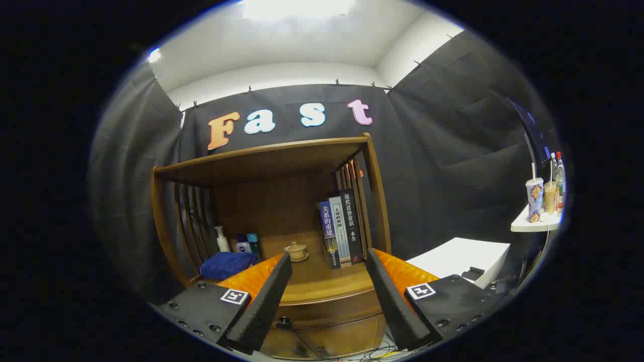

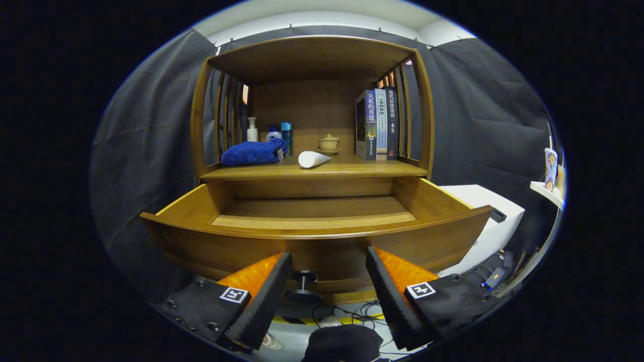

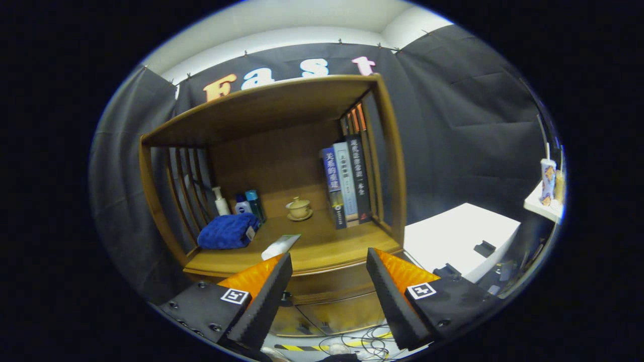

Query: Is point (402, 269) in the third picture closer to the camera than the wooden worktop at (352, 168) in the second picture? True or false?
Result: True
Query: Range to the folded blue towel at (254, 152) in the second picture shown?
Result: 41.7 centimeters
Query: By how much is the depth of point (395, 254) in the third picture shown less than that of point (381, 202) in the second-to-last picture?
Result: 14.9 centimeters
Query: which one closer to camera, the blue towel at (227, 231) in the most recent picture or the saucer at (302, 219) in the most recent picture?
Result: The blue towel
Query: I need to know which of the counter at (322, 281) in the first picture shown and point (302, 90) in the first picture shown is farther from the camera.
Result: Point (302, 90) in the first picture shown
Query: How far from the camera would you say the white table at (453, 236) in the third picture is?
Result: 46.2 centimeters
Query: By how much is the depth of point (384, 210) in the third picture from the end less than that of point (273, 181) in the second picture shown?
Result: 13.5 centimeters
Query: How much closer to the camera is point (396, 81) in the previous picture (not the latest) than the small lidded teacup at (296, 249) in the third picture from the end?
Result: 14.8 centimeters
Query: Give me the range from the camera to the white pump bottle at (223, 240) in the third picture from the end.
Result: 54.3 centimeters
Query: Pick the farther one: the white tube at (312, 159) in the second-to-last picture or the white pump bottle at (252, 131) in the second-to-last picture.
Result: The white pump bottle
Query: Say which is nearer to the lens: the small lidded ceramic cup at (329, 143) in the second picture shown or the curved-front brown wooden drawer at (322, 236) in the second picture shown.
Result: The curved-front brown wooden drawer
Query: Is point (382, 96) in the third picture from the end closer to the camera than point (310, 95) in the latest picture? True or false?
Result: False
